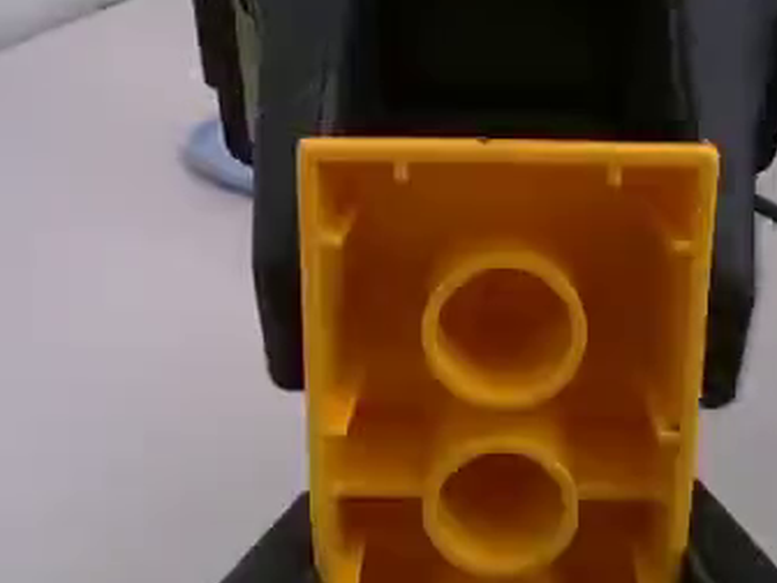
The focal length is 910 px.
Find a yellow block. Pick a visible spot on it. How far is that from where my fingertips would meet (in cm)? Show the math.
Where the fingertips would meet: pixel (500, 530), depth ≈ 9.5 cm
Yellow block: pixel (505, 292), depth ≈ 7.4 cm
Ahead = object depth - fingertip depth = 7.4 - 9.5 = -2.1 cm
Right of the fingertips ≈ 0.0 cm
Down from the fingertips ≈ -2.7 cm
Straight-line distance = sqrt(ahead^2 + right^2 + down^2) = sqrt((-2.1)^2 + 0.0^2 + (-2.7)^2) = 3.4 cm
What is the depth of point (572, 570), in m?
0.076
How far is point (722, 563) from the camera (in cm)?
7.2
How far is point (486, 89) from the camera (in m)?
0.146
